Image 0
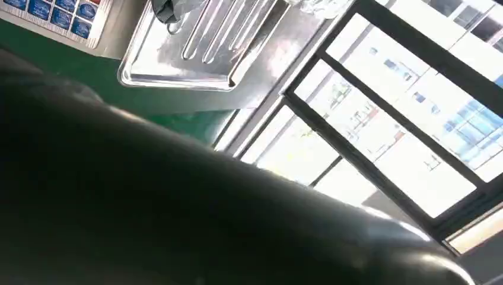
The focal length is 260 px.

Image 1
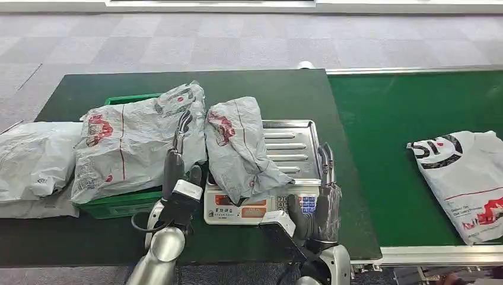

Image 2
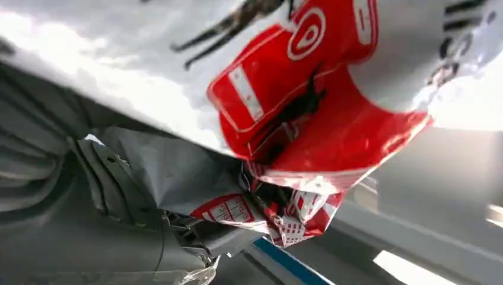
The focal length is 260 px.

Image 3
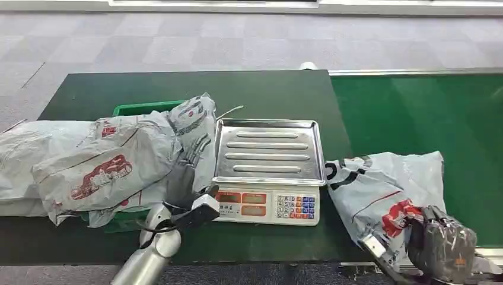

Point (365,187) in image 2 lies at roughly 127.2 inches from the camera.
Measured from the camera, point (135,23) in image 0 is 11.7 inches away.
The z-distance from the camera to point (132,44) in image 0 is 12.2 inches.
